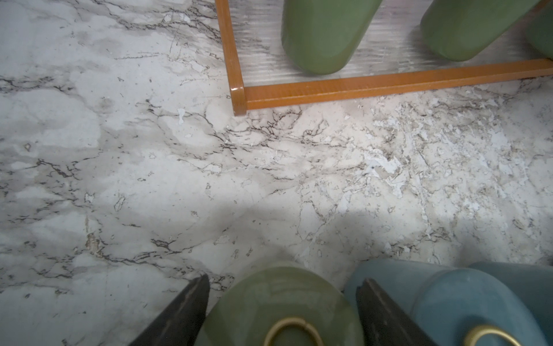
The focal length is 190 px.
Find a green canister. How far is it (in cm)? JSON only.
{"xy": [325, 26], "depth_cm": 14.3}
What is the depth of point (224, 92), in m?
0.19
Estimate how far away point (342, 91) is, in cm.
18.4
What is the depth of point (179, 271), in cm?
14.7
